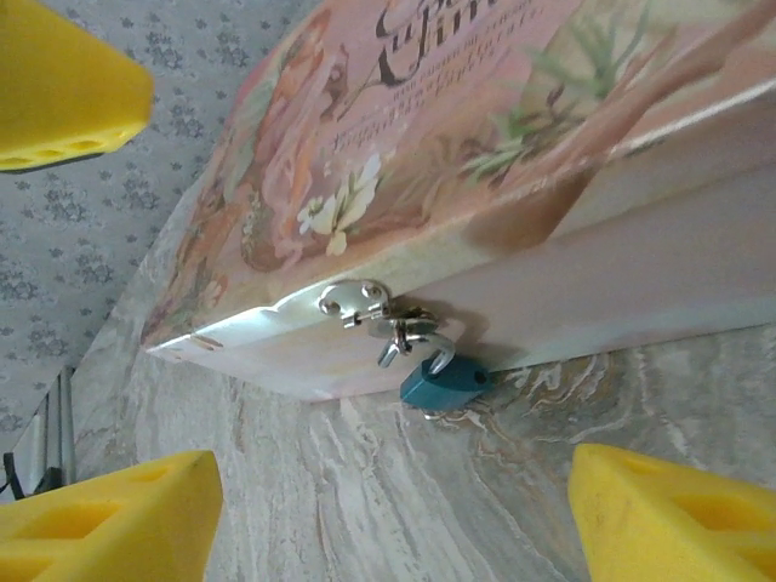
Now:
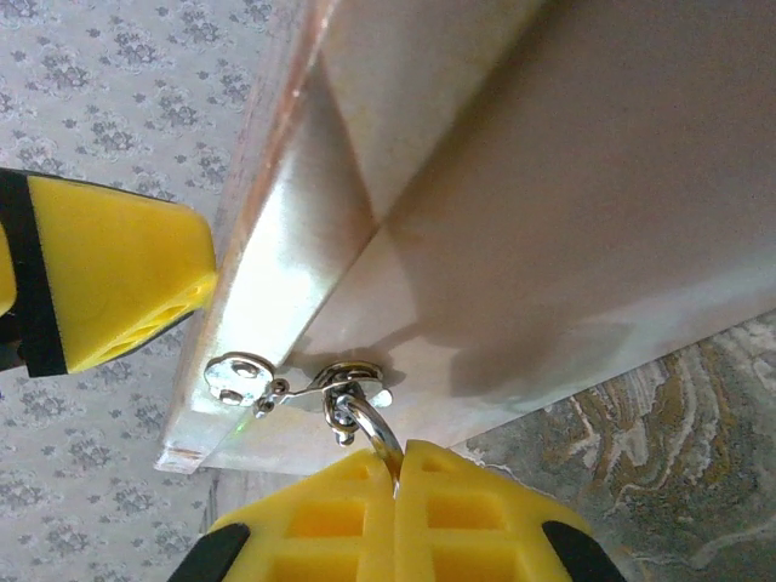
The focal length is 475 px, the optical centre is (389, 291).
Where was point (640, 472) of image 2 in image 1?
[552, 393]
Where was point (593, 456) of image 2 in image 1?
[522, 381]
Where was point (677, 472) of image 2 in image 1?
[574, 395]
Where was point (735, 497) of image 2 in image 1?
[603, 409]
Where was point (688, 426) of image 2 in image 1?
[588, 371]
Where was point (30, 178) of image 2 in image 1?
moved
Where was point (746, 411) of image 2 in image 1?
[622, 368]
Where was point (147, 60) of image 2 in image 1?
out of view
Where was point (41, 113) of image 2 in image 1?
out of view
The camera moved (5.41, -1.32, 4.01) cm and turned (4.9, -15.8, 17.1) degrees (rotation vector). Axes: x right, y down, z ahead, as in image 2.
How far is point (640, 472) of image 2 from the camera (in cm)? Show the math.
In image 1: (552, 393)
Lens distortion: small
With the camera's turn undone = (552, 393) rotated by (-4.9, 15.8, -17.1) degrees = (758, 372)
Shift in x = 758 - 640 = 118 px
Pixels from centre = 758 - 389 = 369 px
Depth = (focal length * move right - pixels from centre * move ahead) / shift = (475 * 5.41 - 369 * 4.01) / 118 = (2569.75 - 1479.69) / 118 = 1090.06 / 118 = 9.2 cm
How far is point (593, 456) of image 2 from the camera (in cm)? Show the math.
In image 1: (522, 381)
Lens distortion: small
With the camera's turn undone = (522, 381) rotated by (-4.9, 15.8, -17.1) degrees = (714, 367)
Shift in x = 714 - 593 = 121 px
Pixels from centre = 714 - 389 = 325 px
Depth = (focal length * move right - pixels from centre * move ahead) / shift = (475 * 5.41 - 325 * 4.01) / 121 = (2569.75 - 1303.25) / 121 = 1266.5 / 121 = 10.5 cm
